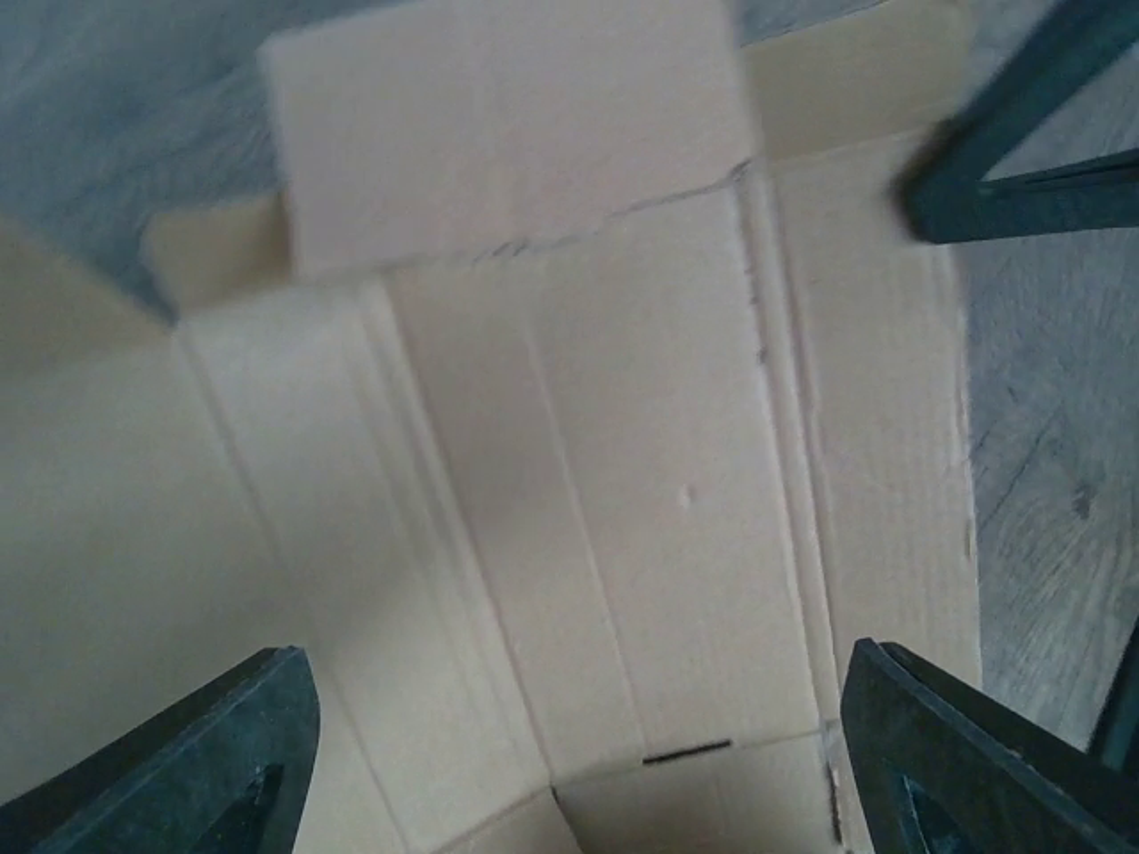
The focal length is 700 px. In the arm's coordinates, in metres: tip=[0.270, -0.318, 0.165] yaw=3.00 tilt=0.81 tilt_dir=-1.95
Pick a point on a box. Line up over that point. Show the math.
Box: at (579, 488)
Spot straight below the gripper: (484, 687)
Gap right in the image ≈ 0.019 m
Gap up in the image ≈ 0.050 m
Image right, in the arm's axes = (cos(yaw), sin(yaw)) = (cos(3.00), sin(3.00)) = (-0.990, 0.141)
Image up, in the arm's axes = (-sin(yaw), cos(yaw)) = (-0.141, -0.990)
Move = gap right × image right + gap up × image up = 0.019 × (-0.990, 0.141) + 0.050 × (-0.141, -0.990) = (-0.026, -0.047) m
Goal = tip + move = (0.270, -0.318) + (-0.026, -0.047) = (0.244, -0.365) m
Distance to move = √((-0.026)² + (-0.047)²) = 0.054 m
Lined up already (within 0.02 m)? 0.054 ≥ 0.02, so no
